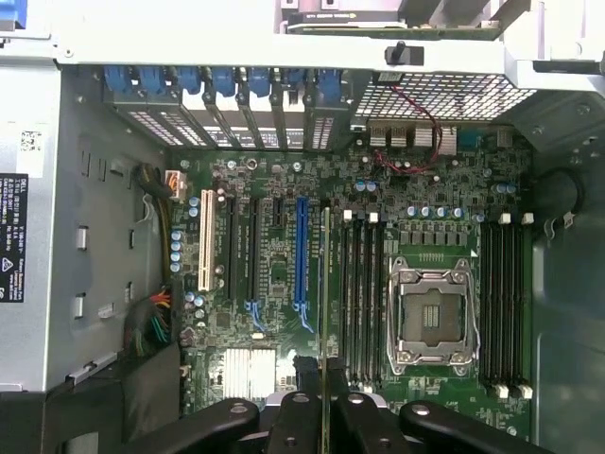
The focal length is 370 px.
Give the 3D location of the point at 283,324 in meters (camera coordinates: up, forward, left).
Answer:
(-0.082, 0.326, 0.016)

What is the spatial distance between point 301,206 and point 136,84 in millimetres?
156

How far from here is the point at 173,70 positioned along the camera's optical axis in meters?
0.215

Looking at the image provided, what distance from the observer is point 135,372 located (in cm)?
22.8

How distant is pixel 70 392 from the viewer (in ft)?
0.622

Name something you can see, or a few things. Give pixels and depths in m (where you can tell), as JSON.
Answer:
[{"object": "ram", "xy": [325, 285]}, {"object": "CPU socket", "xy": [431, 316], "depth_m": 0.325}, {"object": "motherboard", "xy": [283, 180], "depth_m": 0.332}]

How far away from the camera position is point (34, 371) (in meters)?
0.182

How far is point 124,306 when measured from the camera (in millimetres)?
261

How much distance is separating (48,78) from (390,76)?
0.175 meters

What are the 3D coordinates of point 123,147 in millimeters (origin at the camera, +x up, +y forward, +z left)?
(58, 254, 123)

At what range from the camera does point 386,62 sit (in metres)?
0.183

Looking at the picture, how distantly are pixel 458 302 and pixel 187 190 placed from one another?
0.849 feet

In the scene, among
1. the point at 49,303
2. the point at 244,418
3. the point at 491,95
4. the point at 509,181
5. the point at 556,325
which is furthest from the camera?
the point at 509,181

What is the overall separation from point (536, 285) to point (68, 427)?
1.176ft

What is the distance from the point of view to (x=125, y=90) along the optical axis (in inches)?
8.57

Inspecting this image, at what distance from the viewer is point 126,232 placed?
0.860 ft

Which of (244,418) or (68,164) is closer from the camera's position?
(244,418)

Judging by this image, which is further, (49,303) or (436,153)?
(436,153)
